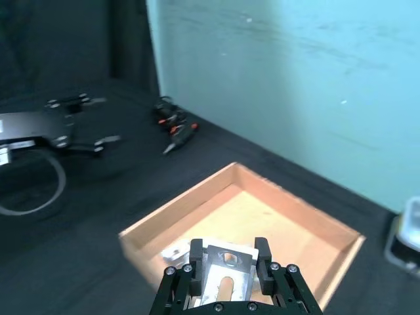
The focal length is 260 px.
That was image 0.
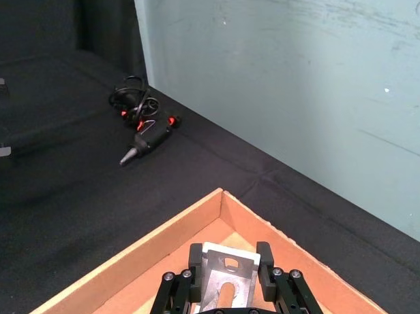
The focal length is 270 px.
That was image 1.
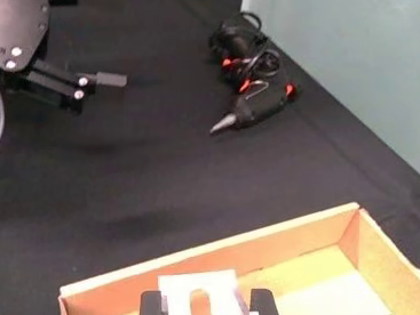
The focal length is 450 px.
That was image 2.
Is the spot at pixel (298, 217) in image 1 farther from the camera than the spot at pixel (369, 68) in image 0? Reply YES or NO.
NO
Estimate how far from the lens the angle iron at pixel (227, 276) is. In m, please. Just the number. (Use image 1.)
0.154
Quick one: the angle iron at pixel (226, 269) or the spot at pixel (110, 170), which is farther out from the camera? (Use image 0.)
spot at pixel (110, 170)
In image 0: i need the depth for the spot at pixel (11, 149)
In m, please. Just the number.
0.299
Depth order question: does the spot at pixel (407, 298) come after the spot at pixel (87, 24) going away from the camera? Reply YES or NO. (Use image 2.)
NO
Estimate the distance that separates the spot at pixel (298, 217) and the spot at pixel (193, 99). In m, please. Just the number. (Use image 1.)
0.682
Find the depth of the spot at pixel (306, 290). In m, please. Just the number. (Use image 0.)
0.121
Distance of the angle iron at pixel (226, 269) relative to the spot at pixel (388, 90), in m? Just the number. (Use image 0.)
0.607
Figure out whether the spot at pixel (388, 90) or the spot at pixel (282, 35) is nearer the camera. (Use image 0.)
spot at pixel (388, 90)
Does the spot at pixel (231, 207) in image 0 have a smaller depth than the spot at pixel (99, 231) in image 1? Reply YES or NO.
NO
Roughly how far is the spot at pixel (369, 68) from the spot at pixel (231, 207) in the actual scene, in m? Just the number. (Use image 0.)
0.469
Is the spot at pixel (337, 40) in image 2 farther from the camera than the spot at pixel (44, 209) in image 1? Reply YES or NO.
YES
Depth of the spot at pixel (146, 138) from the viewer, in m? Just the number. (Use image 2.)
0.383
